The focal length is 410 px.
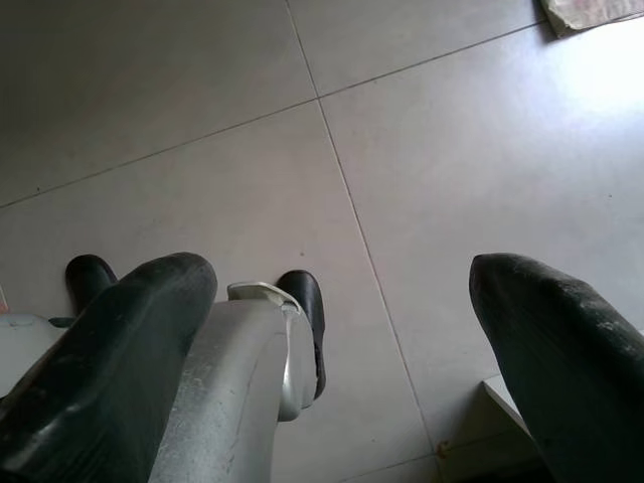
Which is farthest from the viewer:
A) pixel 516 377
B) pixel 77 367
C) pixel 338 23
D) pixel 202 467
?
pixel 338 23

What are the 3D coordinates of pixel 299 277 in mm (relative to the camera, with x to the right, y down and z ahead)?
(-35, 61, 629)

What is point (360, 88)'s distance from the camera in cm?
63.1

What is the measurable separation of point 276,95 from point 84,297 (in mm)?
433

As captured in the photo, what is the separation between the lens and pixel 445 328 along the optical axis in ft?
2.10

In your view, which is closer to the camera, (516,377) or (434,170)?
(516,377)

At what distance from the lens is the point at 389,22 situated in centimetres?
62.6

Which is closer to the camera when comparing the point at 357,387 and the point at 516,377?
the point at 516,377

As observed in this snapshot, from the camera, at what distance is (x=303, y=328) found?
1.178ft

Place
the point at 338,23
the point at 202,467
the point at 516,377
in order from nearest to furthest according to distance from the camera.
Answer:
the point at 516,377 < the point at 202,467 < the point at 338,23

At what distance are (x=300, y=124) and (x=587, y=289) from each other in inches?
23.57

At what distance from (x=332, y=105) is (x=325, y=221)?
0.597 feet

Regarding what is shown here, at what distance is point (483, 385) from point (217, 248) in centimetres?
47.6

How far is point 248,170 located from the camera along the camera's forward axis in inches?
25.12

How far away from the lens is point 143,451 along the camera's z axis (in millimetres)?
69

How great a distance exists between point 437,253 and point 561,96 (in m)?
0.31

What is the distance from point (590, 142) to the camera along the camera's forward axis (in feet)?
2.05

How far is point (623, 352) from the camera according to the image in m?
0.06

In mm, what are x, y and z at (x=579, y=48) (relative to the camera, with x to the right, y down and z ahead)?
(395, -290, 621)

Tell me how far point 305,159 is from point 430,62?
0.24 metres

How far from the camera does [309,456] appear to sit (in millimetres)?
664

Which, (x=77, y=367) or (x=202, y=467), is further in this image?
(x=202, y=467)

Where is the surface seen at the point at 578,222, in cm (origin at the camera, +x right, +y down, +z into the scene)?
(39.8, -2.3, 62.9)
